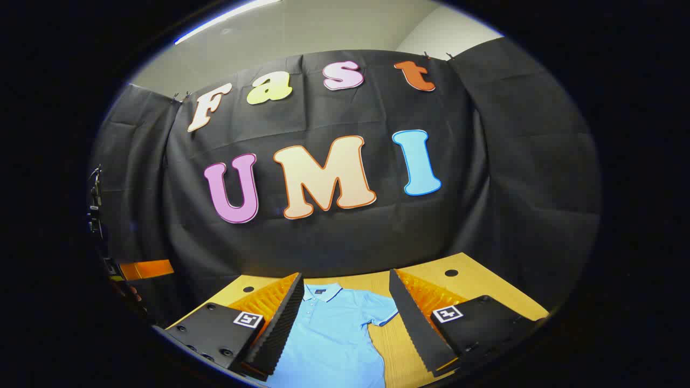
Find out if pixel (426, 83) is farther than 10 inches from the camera yes
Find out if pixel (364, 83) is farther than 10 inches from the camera yes
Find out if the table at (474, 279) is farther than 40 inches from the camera no
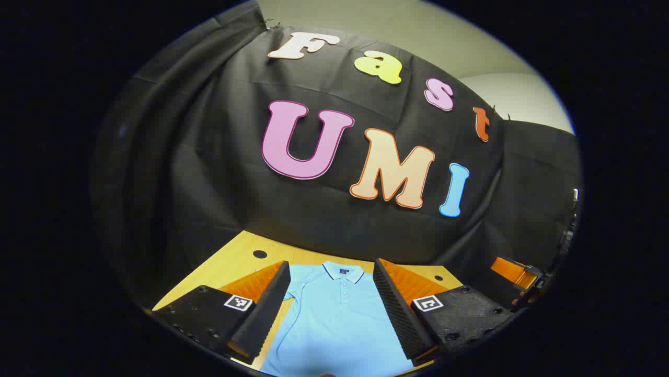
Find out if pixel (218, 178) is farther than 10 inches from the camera yes
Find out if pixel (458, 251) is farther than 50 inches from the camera no
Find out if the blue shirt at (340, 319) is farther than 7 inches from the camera yes
